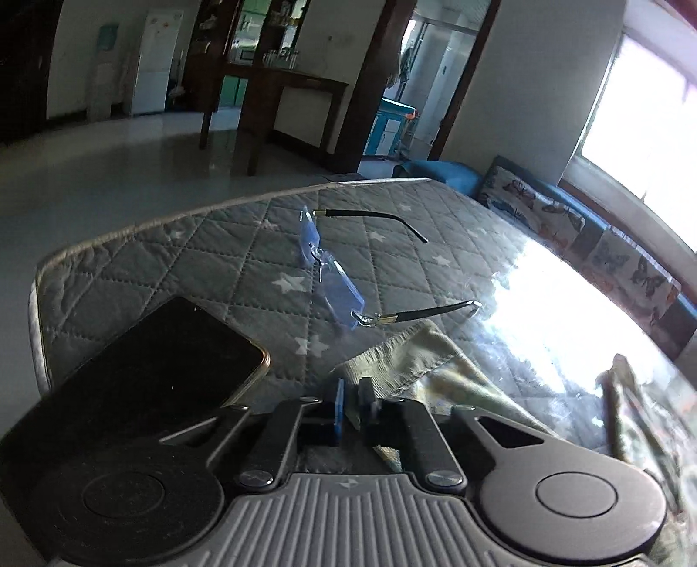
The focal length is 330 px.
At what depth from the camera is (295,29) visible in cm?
231.4

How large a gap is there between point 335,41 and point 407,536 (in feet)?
9.894

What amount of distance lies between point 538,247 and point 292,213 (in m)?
0.480

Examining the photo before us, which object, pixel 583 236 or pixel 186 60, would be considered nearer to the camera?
pixel 583 236

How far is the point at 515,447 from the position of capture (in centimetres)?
7.3

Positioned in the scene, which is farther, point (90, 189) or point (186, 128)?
point (186, 128)

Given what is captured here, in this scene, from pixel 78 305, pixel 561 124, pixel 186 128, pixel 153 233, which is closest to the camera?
pixel 78 305

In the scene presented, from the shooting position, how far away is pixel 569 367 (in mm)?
277

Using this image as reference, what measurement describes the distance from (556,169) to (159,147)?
3.092m

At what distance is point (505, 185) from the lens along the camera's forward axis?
1.607m

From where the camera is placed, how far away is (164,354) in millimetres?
154

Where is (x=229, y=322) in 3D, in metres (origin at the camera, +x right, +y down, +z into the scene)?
(-0.079, 0.011, 0.201)

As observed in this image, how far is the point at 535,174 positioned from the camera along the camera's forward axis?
5.433ft

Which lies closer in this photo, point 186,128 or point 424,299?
point 424,299

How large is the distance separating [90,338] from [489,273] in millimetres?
403

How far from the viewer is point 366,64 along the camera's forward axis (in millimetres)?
2007

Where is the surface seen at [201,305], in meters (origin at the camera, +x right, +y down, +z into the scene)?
(-0.101, 0.000, 0.204)

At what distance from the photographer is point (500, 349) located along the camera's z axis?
0.262m

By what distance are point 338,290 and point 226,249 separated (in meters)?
0.107

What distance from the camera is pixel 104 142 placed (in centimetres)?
215.3

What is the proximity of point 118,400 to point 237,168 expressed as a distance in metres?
2.466

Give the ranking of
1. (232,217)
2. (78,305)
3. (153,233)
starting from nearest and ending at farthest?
1. (78,305)
2. (153,233)
3. (232,217)

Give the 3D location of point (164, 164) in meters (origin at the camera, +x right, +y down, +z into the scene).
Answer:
(-1.419, -1.079, 2.003)
